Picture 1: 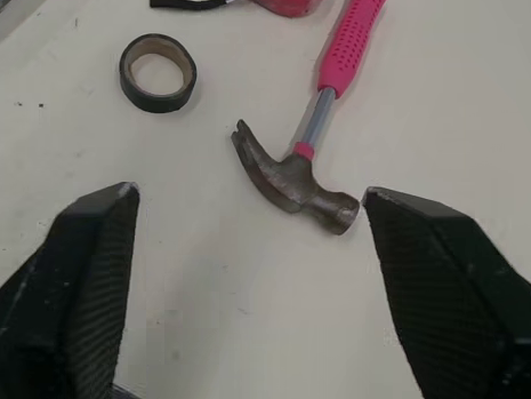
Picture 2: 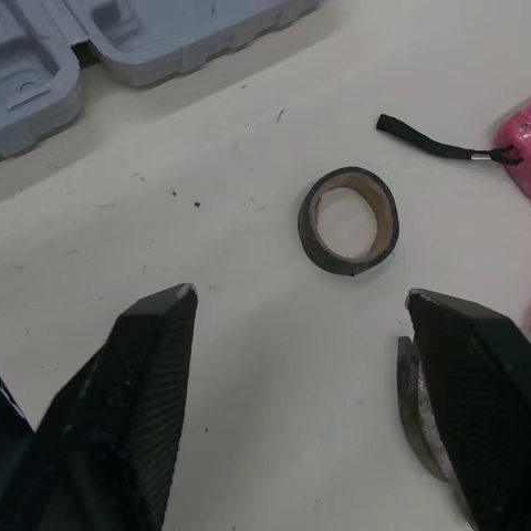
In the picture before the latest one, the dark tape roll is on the left.
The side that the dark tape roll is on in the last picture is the right.
